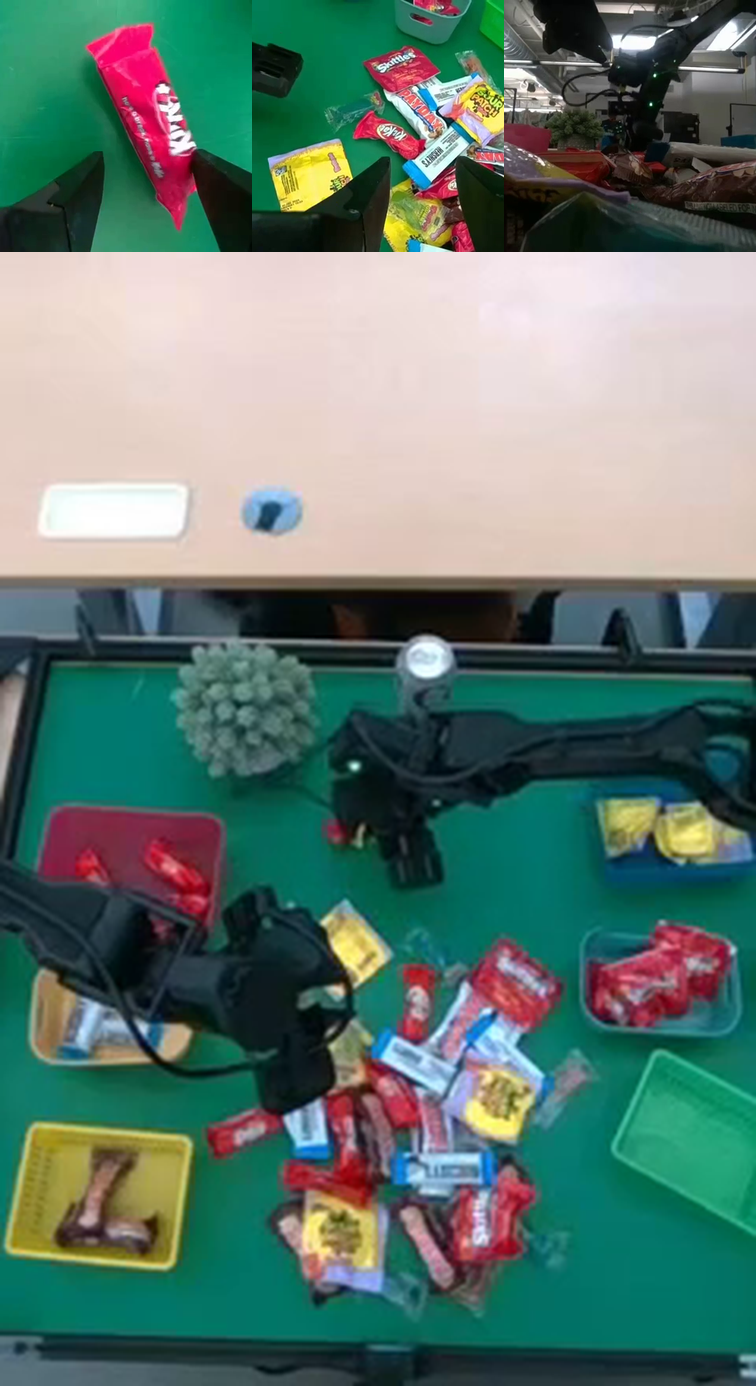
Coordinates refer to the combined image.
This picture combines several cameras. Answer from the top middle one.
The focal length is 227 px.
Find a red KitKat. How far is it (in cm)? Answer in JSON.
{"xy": [388, 135], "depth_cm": 25.7}
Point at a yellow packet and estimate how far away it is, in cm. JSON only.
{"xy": [309, 173], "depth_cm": 24.1}
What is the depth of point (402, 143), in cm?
25.5
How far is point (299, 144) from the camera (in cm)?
26.0
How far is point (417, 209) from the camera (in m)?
0.23
